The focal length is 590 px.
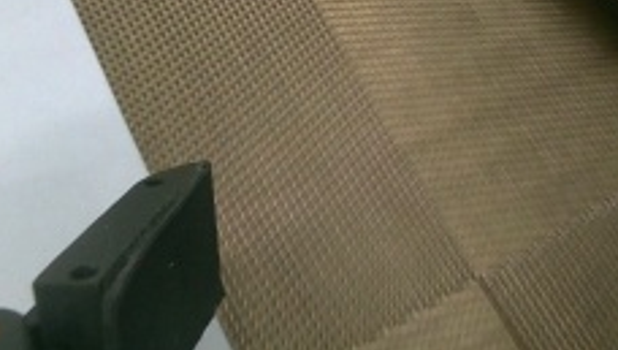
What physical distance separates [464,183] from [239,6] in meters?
0.072

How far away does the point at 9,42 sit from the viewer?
0.144 m

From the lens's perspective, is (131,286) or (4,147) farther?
(4,147)

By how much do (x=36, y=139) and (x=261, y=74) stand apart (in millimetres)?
53

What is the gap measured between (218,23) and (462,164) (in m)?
0.071

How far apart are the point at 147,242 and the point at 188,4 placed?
0.304 feet

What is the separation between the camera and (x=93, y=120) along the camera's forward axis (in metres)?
0.139

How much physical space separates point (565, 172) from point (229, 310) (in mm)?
88

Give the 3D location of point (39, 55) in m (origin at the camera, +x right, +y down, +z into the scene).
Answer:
(-0.063, -0.028, 0.143)

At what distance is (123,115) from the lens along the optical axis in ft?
0.459

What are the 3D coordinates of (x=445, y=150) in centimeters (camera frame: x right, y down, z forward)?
(3.4, -0.6, 14.3)

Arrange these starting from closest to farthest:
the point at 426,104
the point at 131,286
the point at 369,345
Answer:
the point at 131,286 < the point at 369,345 < the point at 426,104

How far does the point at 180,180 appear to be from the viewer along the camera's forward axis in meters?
0.089

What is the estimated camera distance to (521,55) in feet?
0.504

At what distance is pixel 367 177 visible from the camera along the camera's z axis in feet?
0.456

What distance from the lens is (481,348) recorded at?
128 mm

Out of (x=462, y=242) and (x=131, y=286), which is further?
(x=462, y=242)

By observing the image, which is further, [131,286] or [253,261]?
[253,261]

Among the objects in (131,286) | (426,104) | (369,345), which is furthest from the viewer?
(426,104)

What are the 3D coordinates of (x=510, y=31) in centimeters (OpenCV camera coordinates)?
(5.6, -4.0, 15.6)

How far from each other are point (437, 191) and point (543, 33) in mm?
58

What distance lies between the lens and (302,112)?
0.469 ft

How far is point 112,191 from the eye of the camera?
13.4cm
